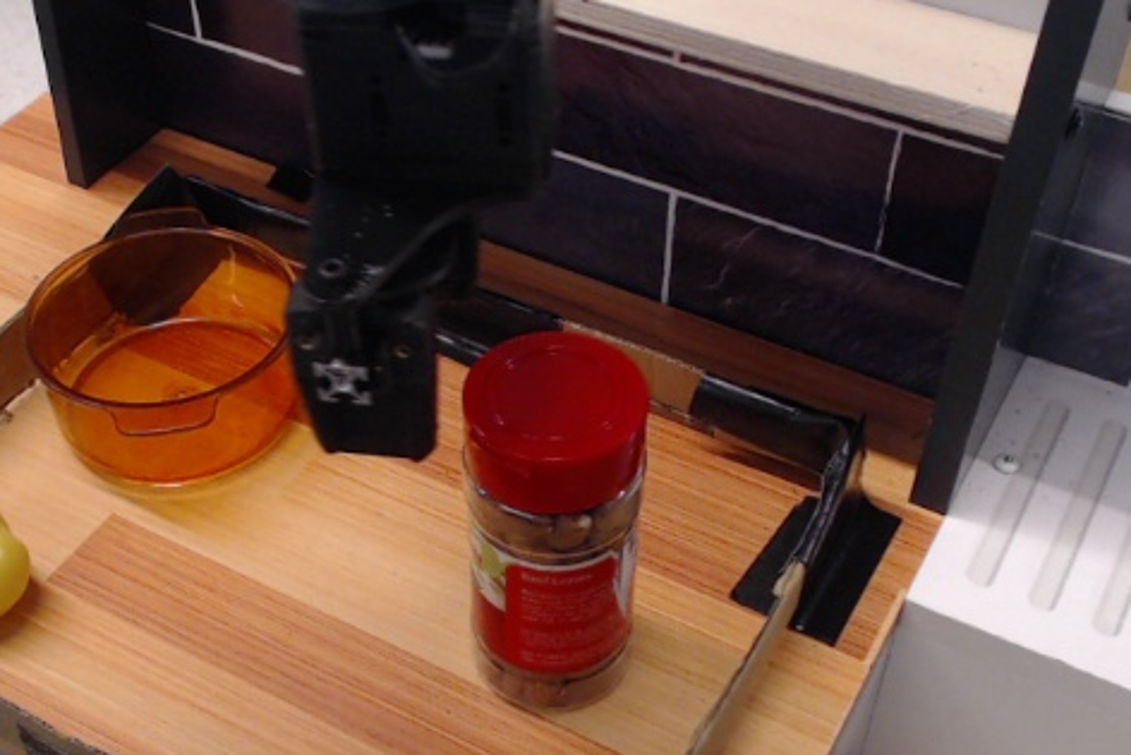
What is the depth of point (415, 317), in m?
0.288
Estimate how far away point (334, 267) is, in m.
0.275
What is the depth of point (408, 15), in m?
0.266
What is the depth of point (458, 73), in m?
0.273
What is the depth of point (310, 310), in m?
0.288
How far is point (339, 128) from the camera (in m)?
0.286
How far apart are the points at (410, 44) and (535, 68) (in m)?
0.024
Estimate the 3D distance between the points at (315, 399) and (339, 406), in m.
0.013
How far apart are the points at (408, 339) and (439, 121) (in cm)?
4.3
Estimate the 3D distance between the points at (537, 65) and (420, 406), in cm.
7.4
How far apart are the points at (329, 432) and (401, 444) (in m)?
0.017
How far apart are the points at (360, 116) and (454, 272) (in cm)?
8.4
